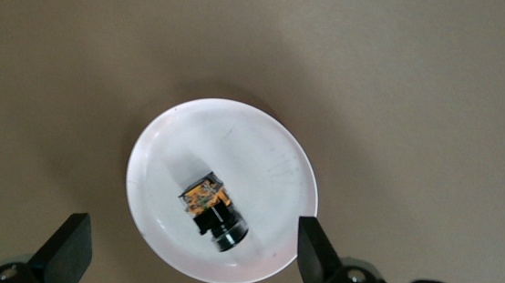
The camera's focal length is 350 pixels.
| end effector to the switch at (212, 209) axial | 0.15 m |
| fingertip plane to the plate at (265, 149) | 0.17 m |
| the plate at (265, 149) sideways distance from gripper | right 0.05 m |
